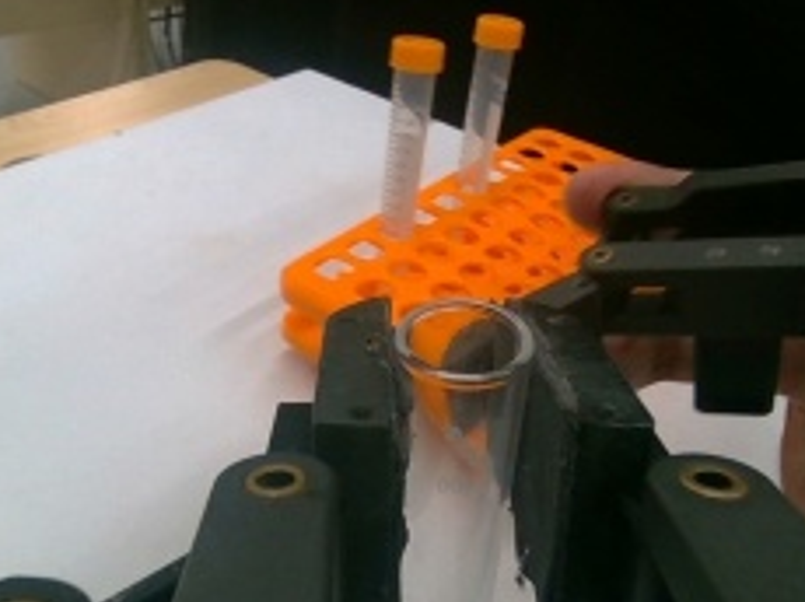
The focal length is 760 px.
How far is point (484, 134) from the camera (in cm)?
37.1
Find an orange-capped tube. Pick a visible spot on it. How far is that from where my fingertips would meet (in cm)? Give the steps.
Where the fingertips would meet: pixel (438, 367), depth ≈ 11.2 cm
Orange-capped tube: pixel (414, 47), depth ≈ 30.5 cm
Ahead = object depth - fingertip depth = 30.5 - 11.2 = 19.3 cm
Right of the fingertips ≈ 0.8 cm
Down from the fingertips ≈ -12.5 cm
Distance = √(ahead² + right² + down²) = √(19.3² + 0.8² + (-12.5)²) = 23.0 cm
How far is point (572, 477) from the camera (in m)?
0.081
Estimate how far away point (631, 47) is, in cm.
101.9
